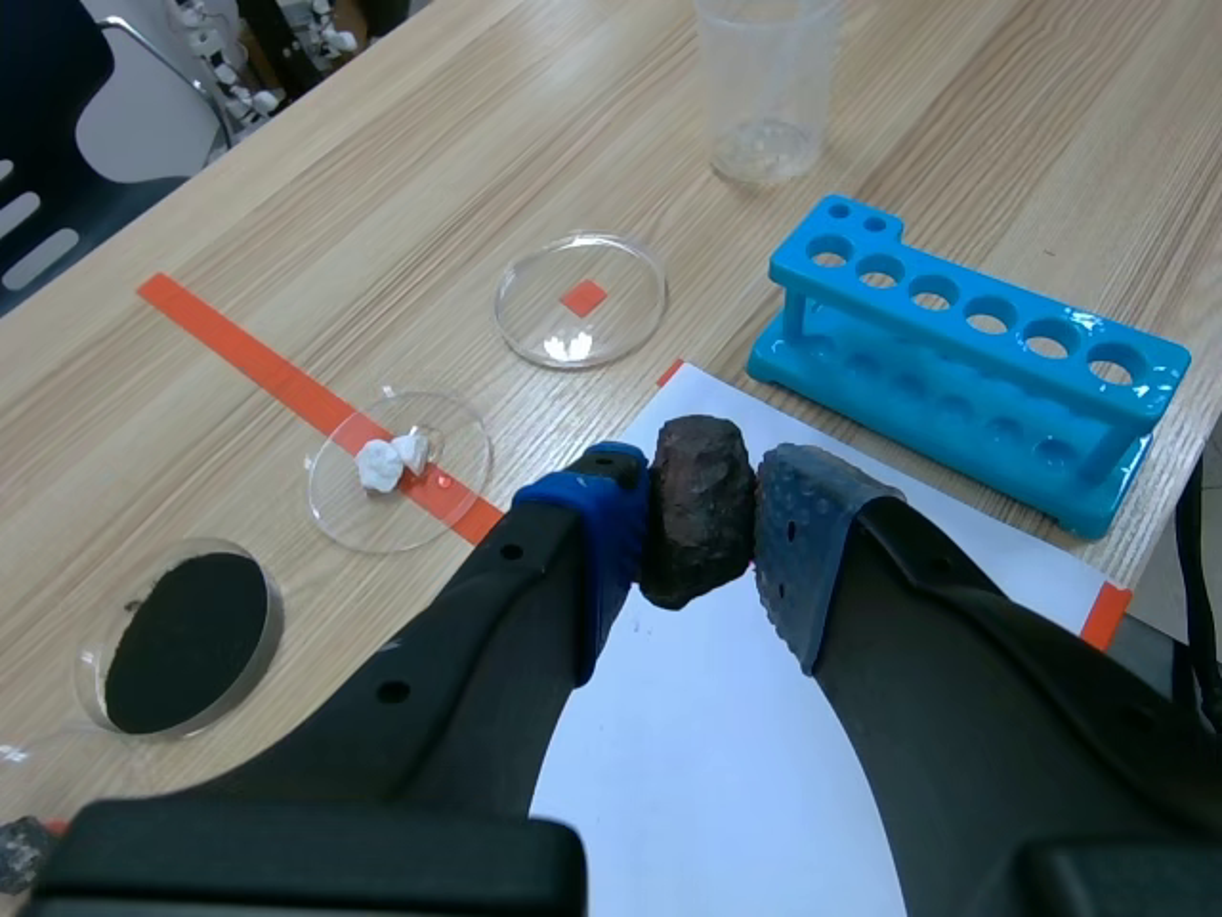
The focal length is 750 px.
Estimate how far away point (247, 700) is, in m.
0.312
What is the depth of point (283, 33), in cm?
179.8
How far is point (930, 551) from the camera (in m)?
0.095
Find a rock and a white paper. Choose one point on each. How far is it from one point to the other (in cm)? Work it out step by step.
Rock: pixel (701, 478), depth ~ 11.7 cm
White paper: pixel (701, 768), depth ~ 27.5 cm
Gap in the image plane ~ 10.9 cm
Depth gap = 27.5 - 11.7 = 15.8 cm
Distance = sqrt(gap in the image plane**2 + depth gap**2) = sqrt(10.9**2 + 15.8**2) = 19.2 cm
